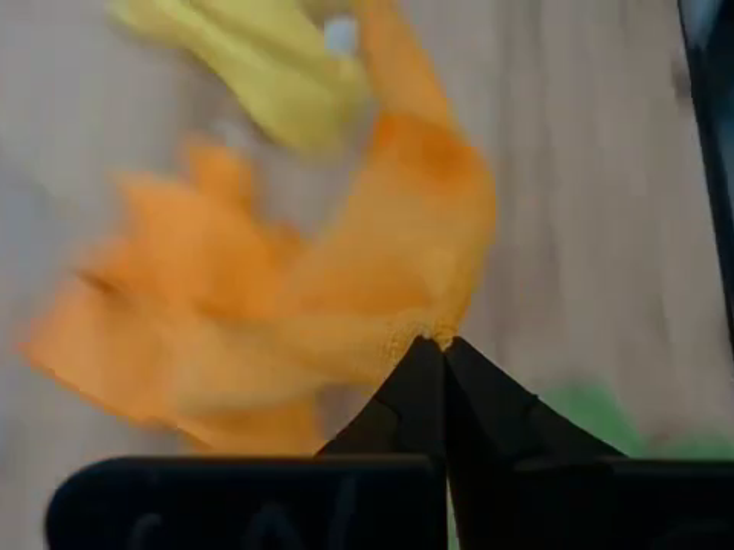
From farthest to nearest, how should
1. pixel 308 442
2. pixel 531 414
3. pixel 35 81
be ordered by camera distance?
pixel 35 81, pixel 308 442, pixel 531 414

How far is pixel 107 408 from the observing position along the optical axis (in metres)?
0.360

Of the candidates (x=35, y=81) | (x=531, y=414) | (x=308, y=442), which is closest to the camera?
(x=531, y=414)

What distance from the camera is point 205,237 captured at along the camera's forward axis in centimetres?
38.5

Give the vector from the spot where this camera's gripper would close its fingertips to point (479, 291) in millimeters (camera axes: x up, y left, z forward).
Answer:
(7, -72, 282)

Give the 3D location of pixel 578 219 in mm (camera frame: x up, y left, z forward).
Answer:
(48, -181, 410)

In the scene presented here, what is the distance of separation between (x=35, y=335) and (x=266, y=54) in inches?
11.25

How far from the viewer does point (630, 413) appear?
36.8 cm

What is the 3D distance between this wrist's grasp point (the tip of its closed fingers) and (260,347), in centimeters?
27.2

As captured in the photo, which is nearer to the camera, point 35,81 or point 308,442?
point 308,442

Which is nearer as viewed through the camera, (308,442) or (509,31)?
(308,442)

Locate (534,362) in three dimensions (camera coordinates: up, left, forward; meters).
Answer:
(-0.069, -0.131, 0.377)

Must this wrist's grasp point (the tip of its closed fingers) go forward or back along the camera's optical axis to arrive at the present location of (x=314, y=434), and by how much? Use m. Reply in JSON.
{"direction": "forward", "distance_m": 0.244}

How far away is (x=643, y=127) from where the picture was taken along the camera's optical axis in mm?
437

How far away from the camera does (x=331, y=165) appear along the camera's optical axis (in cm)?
42.0

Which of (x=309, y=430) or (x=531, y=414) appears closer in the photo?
(x=531, y=414)

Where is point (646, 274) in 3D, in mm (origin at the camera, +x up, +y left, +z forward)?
(1, -235, 399)

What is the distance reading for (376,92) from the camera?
437mm

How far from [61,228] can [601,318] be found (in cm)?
42.8

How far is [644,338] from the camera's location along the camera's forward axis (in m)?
0.385

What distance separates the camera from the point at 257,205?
0.407m

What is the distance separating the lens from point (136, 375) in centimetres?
36.5

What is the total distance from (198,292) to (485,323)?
22.0 centimetres

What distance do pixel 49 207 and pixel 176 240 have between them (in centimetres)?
10.4

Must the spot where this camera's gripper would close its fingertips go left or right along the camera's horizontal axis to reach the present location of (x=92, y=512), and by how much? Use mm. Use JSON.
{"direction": "left", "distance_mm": 37}

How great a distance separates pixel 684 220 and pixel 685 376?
13.6 cm

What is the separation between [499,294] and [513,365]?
57 millimetres
